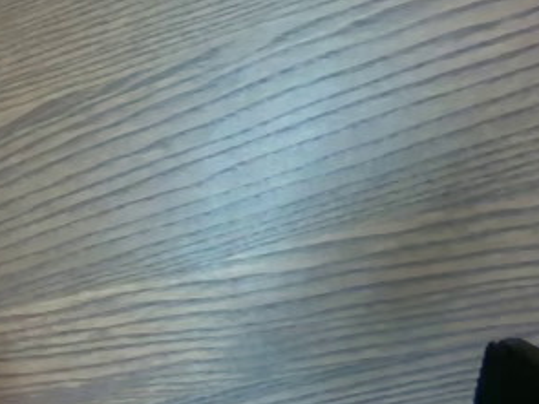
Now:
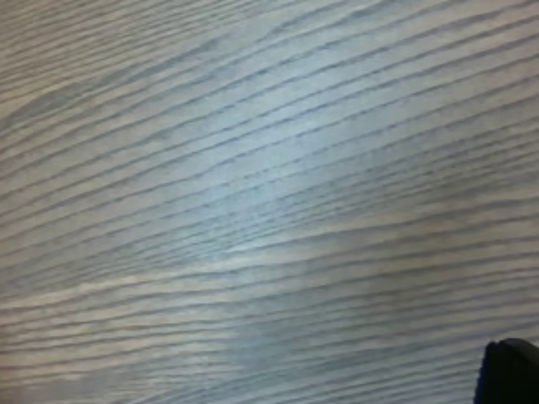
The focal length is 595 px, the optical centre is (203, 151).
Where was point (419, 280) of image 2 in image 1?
[419, 289]
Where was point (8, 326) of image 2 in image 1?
[8, 333]
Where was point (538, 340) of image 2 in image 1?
[538, 345]
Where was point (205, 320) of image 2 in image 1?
[205, 329]
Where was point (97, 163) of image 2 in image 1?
[98, 171]
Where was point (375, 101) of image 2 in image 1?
[375, 110]
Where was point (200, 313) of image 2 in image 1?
[200, 321]
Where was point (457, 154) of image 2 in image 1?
[457, 163]
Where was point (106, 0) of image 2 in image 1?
[108, 9]
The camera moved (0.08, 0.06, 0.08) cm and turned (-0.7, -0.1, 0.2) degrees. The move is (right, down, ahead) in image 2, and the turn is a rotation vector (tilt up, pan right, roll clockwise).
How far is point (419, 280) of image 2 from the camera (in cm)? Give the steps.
In image 1: (419, 289)
Lens distortion: small
With the camera's turn undone = (419, 289) rotated by (0.7, 0.1, -0.2) degrees = (420, 281)
Parallax in x = 420 - 419 = 1 px, too small to triangulate
Estimated depth ≈ 31.9 cm
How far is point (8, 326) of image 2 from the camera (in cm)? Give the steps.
In image 1: (8, 333)
Lens distortion: small
With the camera's turn undone = (8, 333) rotated by (0.7, 0.1, -0.2) degrees = (10, 326)
Parallax in x = 10 - 8 = 2 px, too small to triangulate
Estimated depth ≈ 37.5 cm
